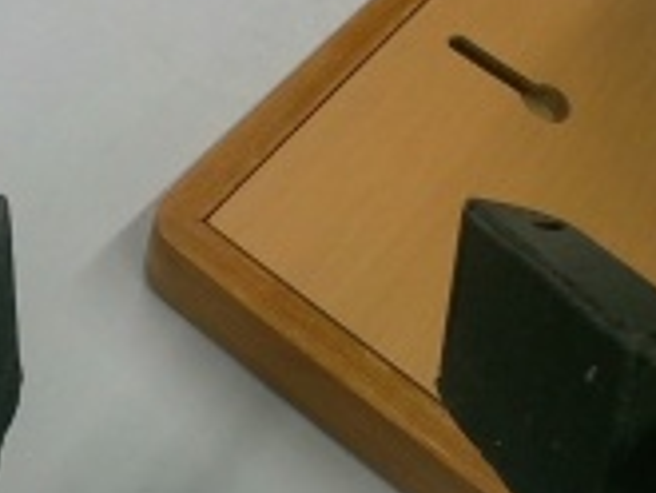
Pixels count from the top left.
distance camera pixel (180,29)
(in cm) Return JSON. Answer: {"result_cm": 20.8}
Would pixel (522,212) be farther from the viewpoint than pixel (423,21)? Return JSON. Answer: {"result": false}
Which is the more faraway one, pixel (522,141) or pixel (634,491)? Return JSON. Answer: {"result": "pixel (522,141)"}
pixel (292,324) further than 20 cm from cam
Return JSON. Answer: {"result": false}
